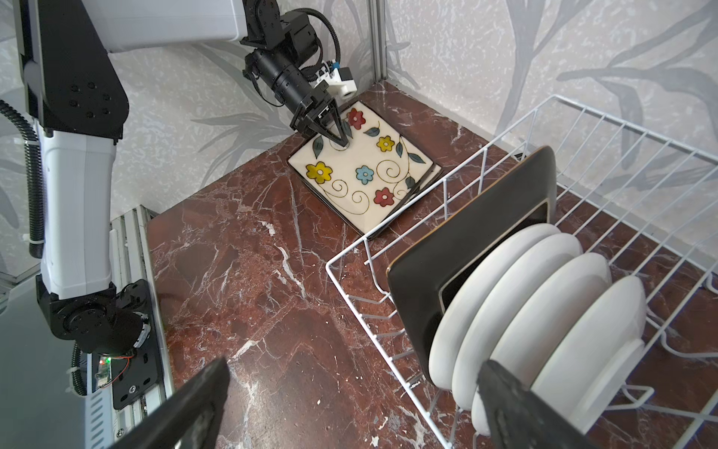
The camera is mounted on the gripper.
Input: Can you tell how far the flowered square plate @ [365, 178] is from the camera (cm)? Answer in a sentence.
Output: The flowered square plate appears at a camera distance of 48.9cm.
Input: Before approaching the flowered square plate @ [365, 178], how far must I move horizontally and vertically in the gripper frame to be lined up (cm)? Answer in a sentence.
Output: To center the flowered square plate @ [365, 178] on the tool axis, the gripper moves 3.5cm to the right and 5.5cm down.
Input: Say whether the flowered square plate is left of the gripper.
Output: No.
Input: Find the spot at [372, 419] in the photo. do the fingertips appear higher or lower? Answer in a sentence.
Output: In the photo, the fingertips appear higher than the spot at [372, 419].
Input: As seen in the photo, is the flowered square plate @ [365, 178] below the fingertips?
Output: No.
